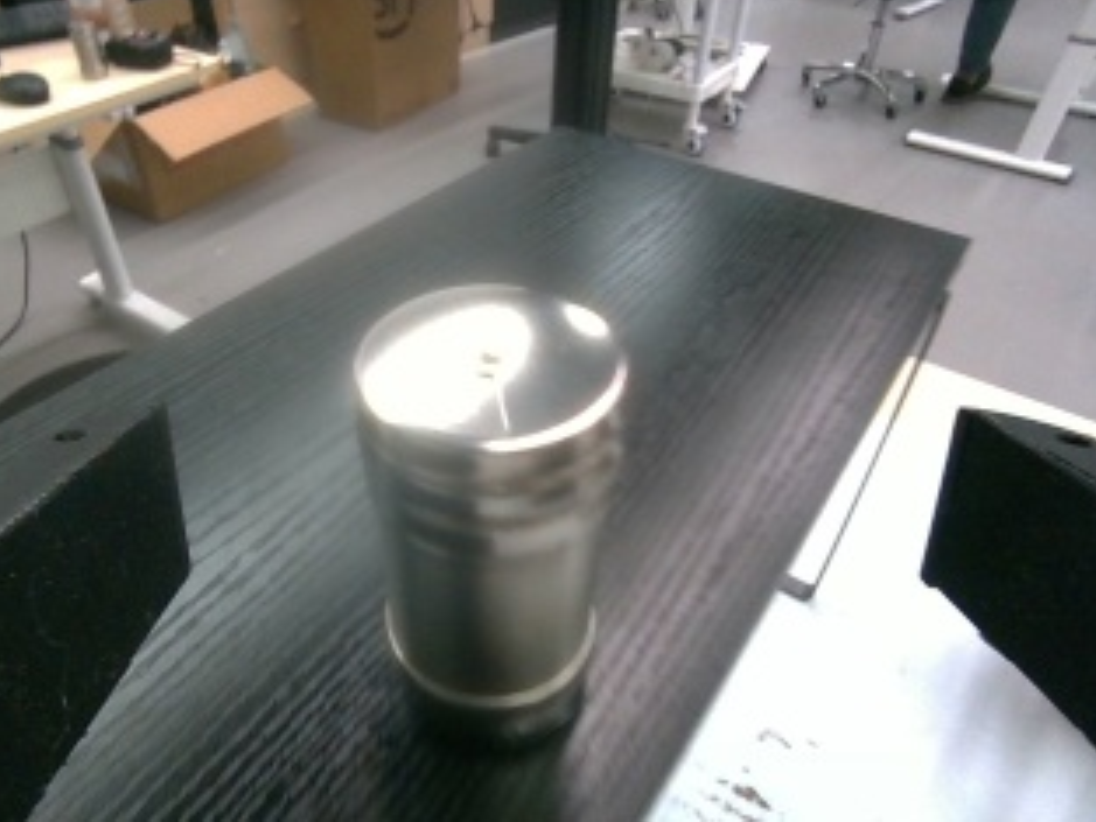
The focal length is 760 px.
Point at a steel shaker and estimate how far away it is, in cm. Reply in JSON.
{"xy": [488, 508], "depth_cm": 10.3}
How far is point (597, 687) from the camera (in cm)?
15.6
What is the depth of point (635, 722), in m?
0.151
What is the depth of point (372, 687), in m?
0.156
